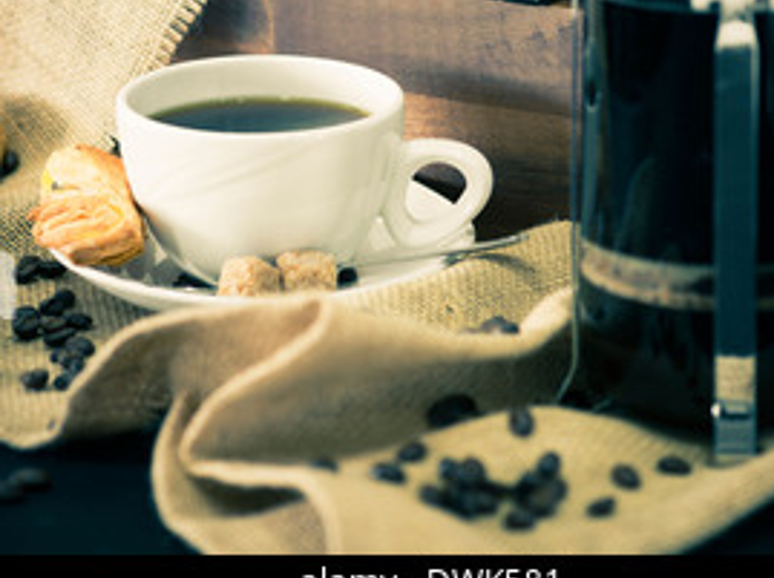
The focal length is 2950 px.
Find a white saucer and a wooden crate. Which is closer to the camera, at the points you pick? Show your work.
White saucer: at (174, 291), depth ≈ 90.9 cm
Wooden crate: at (430, 61), depth ≈ 102.6 cm
Compare the depths: 90.9 < 102.6
Closer to the camera: white saucer
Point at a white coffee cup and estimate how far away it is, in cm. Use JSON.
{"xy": [283, 165], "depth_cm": 90.8}
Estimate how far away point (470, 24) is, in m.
1.009
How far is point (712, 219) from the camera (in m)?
0.839
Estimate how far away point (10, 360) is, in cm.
92.0
